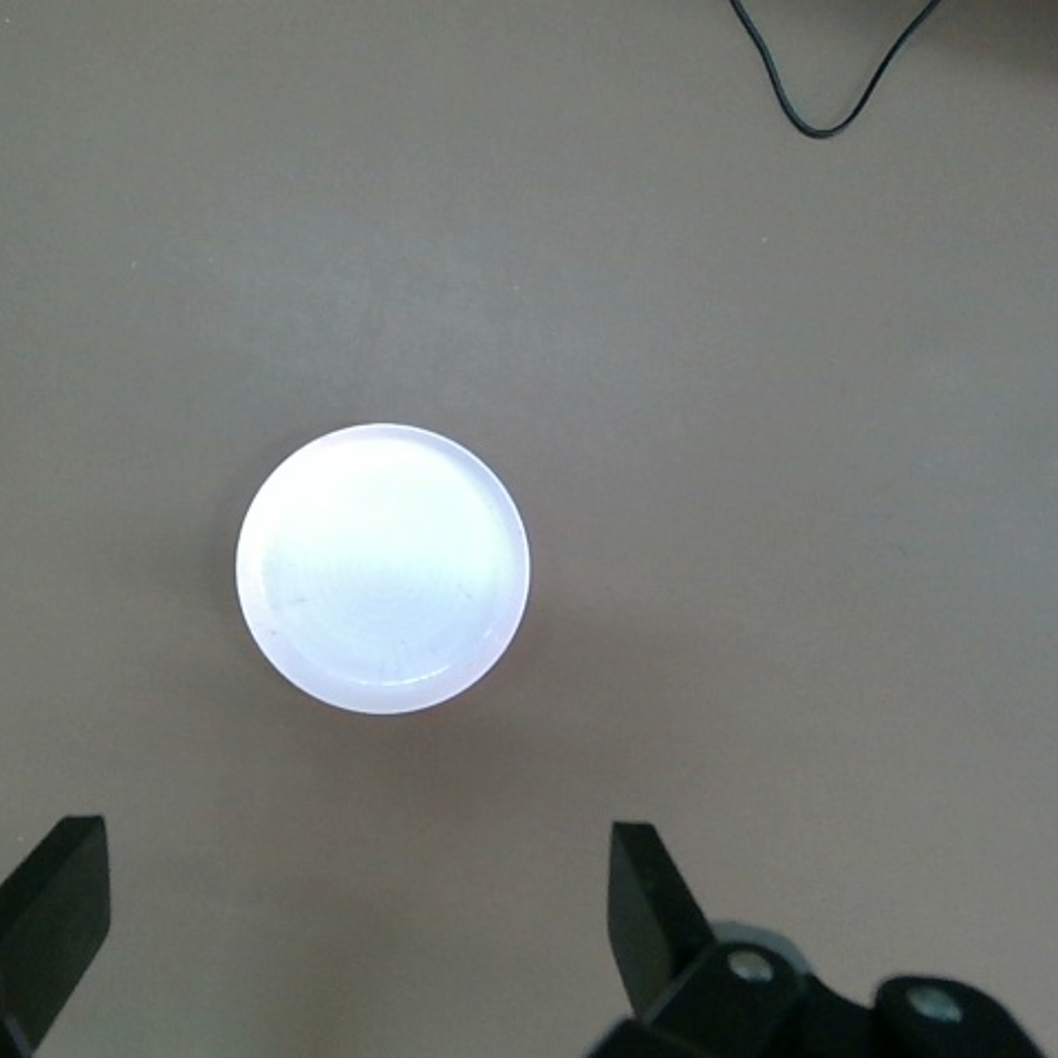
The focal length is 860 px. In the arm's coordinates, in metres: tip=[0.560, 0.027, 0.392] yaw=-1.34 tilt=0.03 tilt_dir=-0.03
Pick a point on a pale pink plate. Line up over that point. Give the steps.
Pale pink plate: pixel (382, 567)
Going straight down, the gripper lands at: (397, 572)
Error right in the image ≈ -0.010 m
Error up in the image ≈ 0.003 m
Image right, in the arm's axes = (cos(yaw), sin(yaw)) = (cos(-1.34), sin(-1.34)) = (0.229, -0.973)
Image up, in the arm's axes = (-sin(yaw), cos(yaw)) = (0.973, 0.229)
Move = error right × image right + error up × image up = -0.010 × (0.229, -0.973) + 0.003 × (0.973, 0.229) = (0.001, 0.010) m
Target = tip + move = (0.560, 0.027) + (0.001, 0.010) = (0.561, 0.037) m
Distance to move = √(0.001² + 0.010²) = 0.010 m
Lined up already (within 0.02 m)? 0.010 < 0.02, so yes
